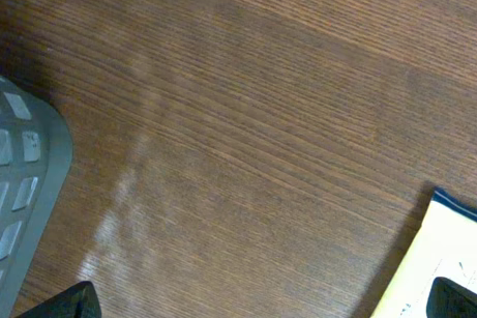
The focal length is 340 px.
Depth-wise, along the approach, the grey basket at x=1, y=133 lies in front of the fingers by 9.7 centimeters.
With respect to the gripper tips, the lateral displacement of the grey basket is 13.9 centimeters to the left.
The up/down move of the end effector in its own frame that lines it up with the grey basket is 1.7 centimeters up.
